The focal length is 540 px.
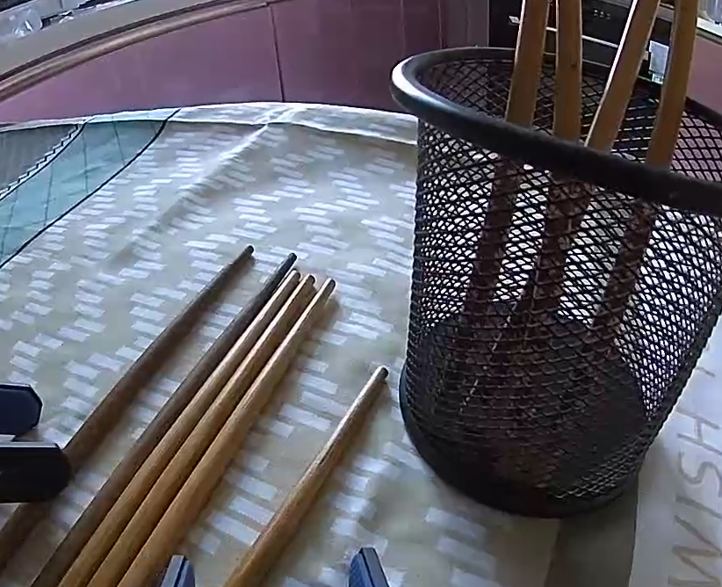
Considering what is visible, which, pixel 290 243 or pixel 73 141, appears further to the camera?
pixel 73 141

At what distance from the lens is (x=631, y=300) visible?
0.307 feet

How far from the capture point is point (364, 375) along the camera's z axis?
17.3 centimetres

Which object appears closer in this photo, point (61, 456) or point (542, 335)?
point (542, 335)

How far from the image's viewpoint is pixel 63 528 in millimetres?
124

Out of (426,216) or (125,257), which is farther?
(125,257)

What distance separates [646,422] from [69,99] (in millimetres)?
800

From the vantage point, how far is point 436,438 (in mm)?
142

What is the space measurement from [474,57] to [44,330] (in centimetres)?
18.8

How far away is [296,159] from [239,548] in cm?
22.5

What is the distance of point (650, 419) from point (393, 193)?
0.593 ft

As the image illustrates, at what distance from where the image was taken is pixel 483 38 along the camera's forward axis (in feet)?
6.880

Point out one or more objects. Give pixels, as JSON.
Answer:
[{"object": "black mesh holder", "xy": [573, 322]}]

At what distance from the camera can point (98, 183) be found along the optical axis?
30.5 centimetres

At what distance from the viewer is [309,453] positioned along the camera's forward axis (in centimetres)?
14.7

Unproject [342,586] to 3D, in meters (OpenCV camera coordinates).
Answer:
(-0.003, 0.069, 0.115)

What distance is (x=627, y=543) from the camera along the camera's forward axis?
12.3 centimetres

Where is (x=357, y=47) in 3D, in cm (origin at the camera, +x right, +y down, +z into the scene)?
(1.8, -69.8, 141.2)
